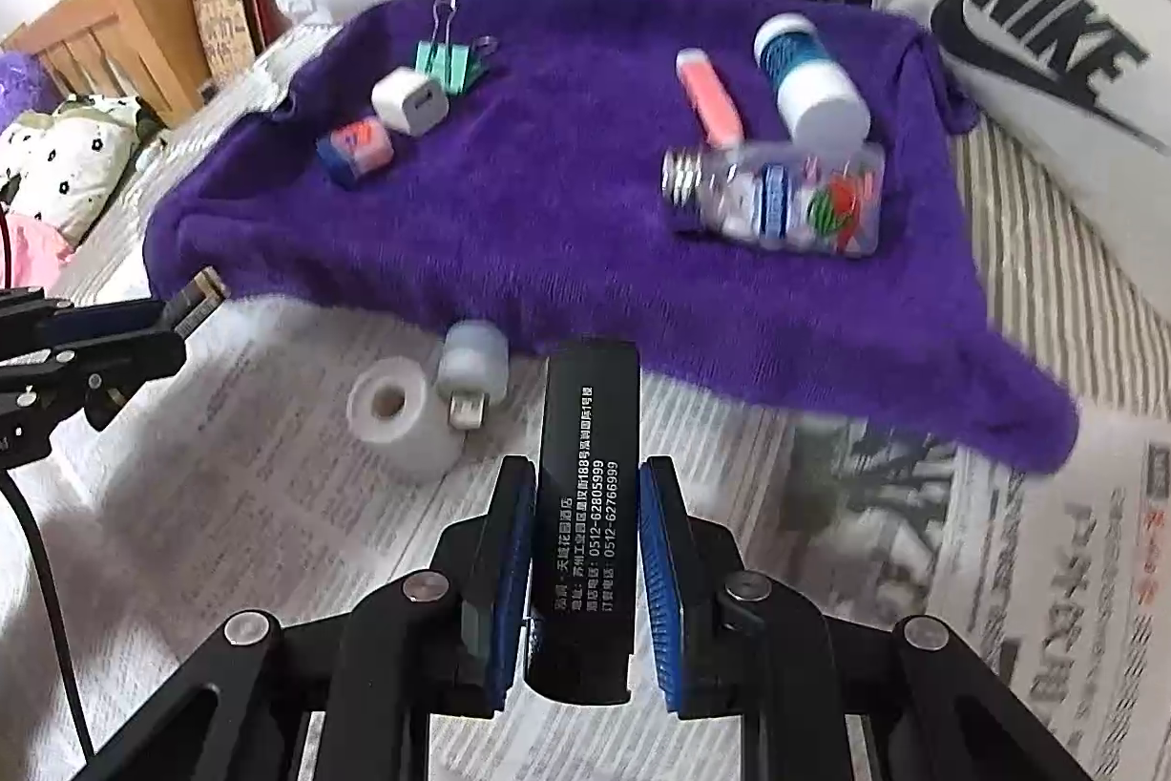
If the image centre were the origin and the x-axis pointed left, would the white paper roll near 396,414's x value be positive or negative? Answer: Positive.
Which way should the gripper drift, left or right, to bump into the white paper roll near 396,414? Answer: Left.
